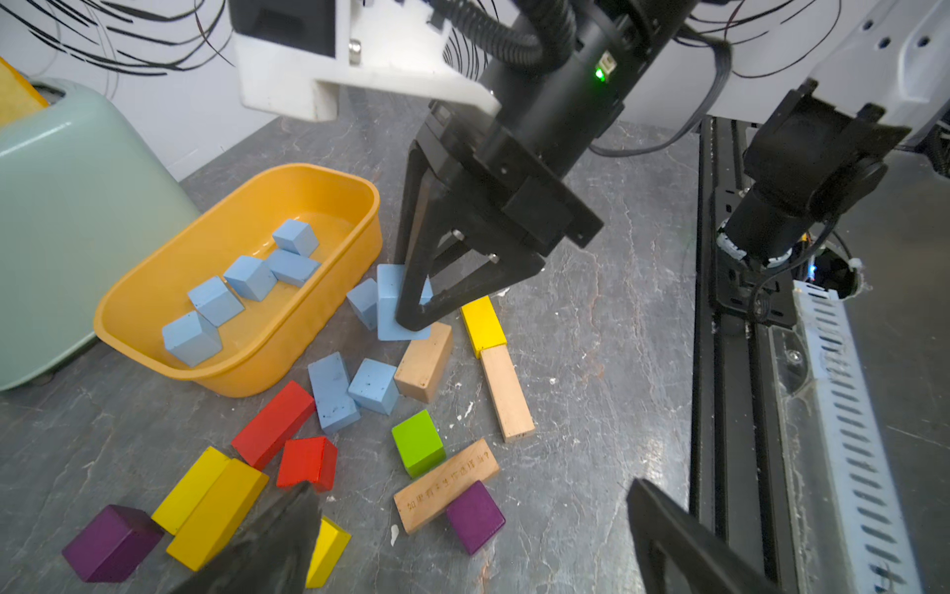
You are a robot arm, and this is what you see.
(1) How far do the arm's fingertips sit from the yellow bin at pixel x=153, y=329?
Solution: 14.5 in
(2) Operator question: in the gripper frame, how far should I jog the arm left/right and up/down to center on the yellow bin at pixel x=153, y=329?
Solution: left: 11.7 in and down: 3.0 in
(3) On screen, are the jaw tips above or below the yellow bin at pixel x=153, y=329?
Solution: below
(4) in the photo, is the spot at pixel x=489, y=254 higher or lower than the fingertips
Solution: higher
